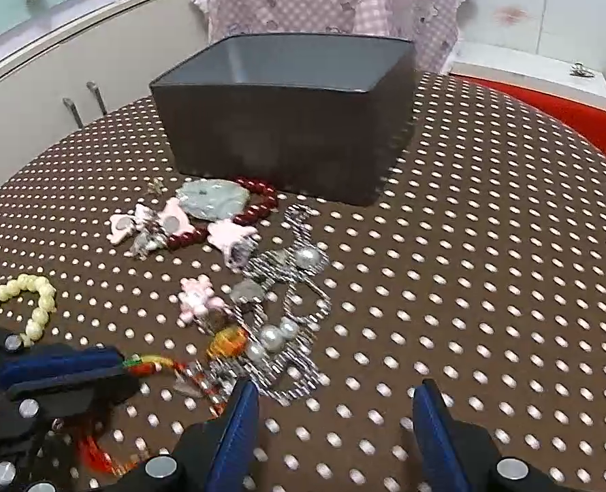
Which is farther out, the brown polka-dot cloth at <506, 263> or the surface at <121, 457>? the brown polka-dot cloth at <506, 263>
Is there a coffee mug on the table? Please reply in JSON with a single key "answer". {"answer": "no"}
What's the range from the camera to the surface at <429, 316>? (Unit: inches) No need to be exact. 7 in
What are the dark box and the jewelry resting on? A polka-dot tablecloth
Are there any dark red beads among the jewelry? Yes, there is a string of dark red beads near the box.
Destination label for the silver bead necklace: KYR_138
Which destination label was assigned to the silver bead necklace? KYR_138
